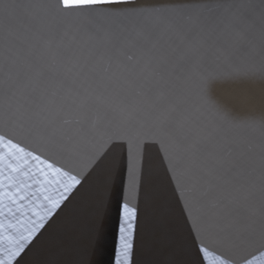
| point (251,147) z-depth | 32.7 cm |
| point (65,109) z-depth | 32.0 cm |
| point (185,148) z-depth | 33.6 cm |
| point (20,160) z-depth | 36.9 cm |
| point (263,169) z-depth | 34.3 cm |
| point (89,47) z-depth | 27.9 cm |
